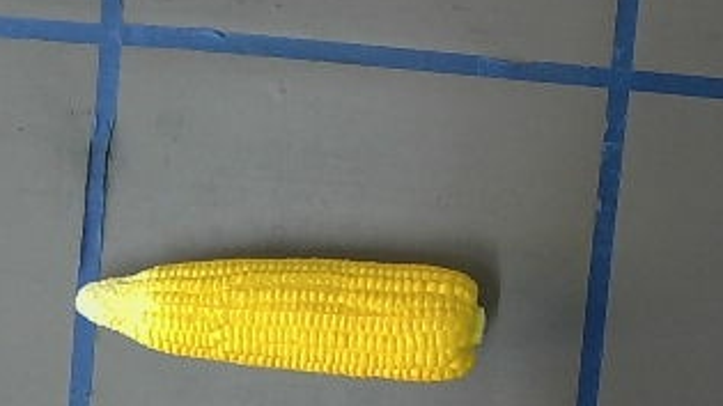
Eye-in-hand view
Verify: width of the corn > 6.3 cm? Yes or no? No
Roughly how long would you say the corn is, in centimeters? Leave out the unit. 18.5
